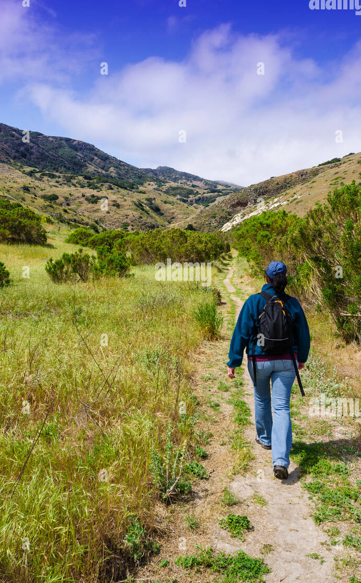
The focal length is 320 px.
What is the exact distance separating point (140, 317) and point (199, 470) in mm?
4926

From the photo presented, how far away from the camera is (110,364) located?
4.84 meters

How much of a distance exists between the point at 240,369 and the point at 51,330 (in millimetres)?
3775

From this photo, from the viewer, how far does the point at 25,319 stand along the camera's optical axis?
22.8ft

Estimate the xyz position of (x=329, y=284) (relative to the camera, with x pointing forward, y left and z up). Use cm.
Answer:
(632, -295, 13)

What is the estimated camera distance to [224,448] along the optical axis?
374 centimetres

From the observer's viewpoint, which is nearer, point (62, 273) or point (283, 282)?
point (283, 282)

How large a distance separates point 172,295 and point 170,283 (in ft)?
9.07

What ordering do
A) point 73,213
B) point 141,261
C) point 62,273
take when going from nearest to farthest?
point 62,273 < point 141,261 < point 73,213

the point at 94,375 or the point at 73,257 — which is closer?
the point at 94,375

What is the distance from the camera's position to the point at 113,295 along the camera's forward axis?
10.1 m

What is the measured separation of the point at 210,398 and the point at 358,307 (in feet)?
10.0

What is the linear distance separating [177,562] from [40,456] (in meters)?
1.39

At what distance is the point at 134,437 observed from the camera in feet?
10.5

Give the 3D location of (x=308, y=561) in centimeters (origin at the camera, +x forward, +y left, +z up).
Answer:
(224, -91, -193)

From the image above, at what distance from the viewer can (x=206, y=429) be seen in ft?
13.5

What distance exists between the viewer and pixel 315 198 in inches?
2283

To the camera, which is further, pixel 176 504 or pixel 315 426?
pixel 315 426

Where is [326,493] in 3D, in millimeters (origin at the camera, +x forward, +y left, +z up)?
(2883, -1334, -1847)

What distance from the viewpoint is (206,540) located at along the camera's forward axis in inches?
96.8

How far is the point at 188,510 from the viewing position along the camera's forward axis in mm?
2786

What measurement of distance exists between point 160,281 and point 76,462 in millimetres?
10273

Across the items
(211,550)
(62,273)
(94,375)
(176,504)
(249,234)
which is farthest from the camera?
(249,234)
